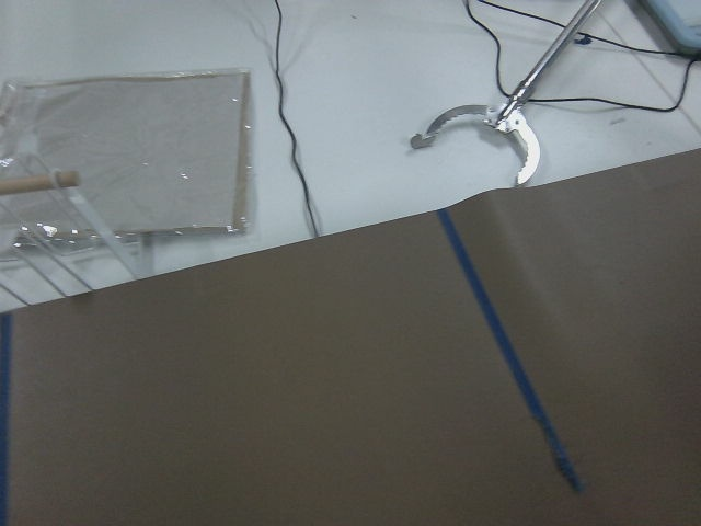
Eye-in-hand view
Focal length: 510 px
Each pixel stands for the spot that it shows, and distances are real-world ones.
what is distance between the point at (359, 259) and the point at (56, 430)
0.280 metres.
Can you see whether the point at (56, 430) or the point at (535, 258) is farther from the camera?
The point at (535, 258).
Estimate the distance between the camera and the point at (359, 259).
0.461 metres.
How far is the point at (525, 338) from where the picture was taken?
0.418 metres.
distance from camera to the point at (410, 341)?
0.421 metres.
